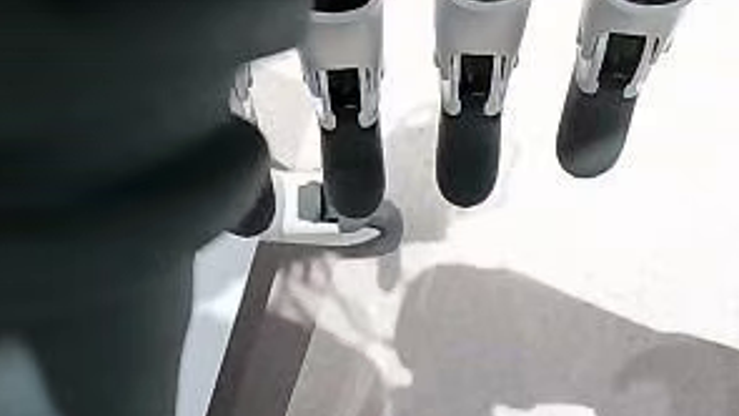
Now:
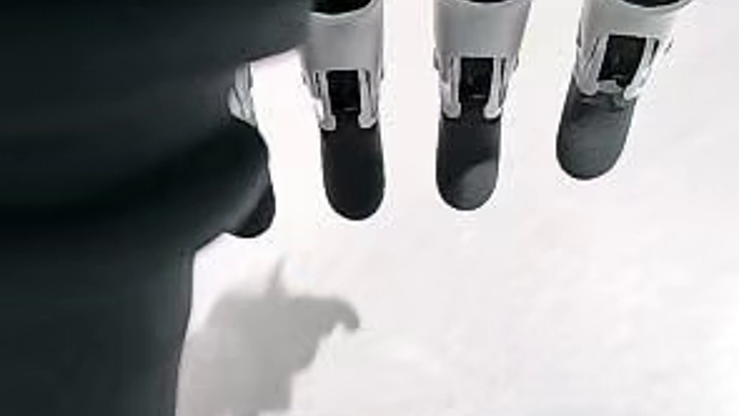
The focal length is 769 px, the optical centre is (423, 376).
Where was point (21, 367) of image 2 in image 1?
on the gripper
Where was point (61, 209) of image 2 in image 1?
on the gripper
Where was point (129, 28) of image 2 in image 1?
on the gripper
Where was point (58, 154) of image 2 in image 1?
on the gripper
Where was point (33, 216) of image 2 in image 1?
on the gripper
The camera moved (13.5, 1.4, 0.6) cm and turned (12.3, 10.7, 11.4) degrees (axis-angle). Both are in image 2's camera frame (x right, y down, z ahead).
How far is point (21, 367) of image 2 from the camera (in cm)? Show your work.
In image 1: it moves with the camera, so can't triangulate
Estimated depth ≈ 5.5 cm
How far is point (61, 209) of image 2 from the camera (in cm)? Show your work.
In image 1: it moves with the camera, so can't triangulate
Estimated depth ≈ 5.2 cm
